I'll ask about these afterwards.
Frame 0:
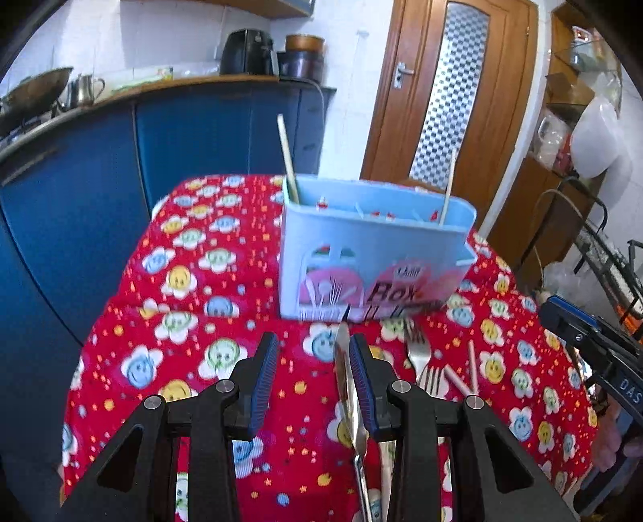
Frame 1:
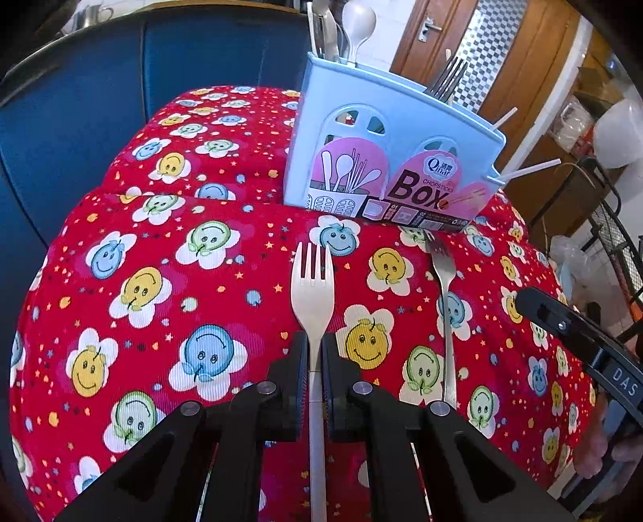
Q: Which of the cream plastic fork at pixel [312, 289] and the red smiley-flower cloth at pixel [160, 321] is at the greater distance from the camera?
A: the cream plastic fork
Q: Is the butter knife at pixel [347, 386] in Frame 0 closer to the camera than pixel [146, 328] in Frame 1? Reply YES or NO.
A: NO
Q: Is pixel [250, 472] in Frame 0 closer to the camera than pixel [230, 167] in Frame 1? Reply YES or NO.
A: YES
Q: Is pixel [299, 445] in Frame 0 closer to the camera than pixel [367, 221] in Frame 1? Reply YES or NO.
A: YES
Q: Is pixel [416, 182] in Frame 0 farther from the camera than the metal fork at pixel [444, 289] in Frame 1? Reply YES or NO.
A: YES
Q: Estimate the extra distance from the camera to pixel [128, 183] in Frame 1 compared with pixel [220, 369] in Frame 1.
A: 2.2 in
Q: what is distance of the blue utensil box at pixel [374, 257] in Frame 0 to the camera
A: 7.0 in
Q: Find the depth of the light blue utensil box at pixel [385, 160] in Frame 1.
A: 5.7 in
